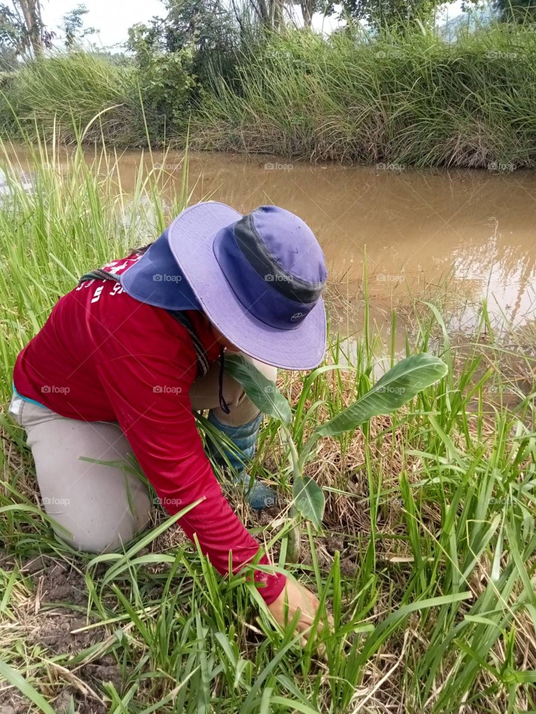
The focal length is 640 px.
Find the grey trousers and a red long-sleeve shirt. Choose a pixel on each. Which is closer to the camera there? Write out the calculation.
Grey trousers: pixel (108, 486), depth ≈ 145.8 cm
Red long-sleeve shirt: pixel (142, 400), depth ≈ 111.7 cm
Depths: 111.7 < 145.8
Answer: red long-sleeve shirt
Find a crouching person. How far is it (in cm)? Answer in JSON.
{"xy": [171, 374], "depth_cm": 114.7}
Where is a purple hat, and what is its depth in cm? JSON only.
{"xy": [253, 280], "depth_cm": 105.0}
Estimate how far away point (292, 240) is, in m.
1.035
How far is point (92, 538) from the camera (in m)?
1.396
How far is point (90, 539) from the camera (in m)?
1.394
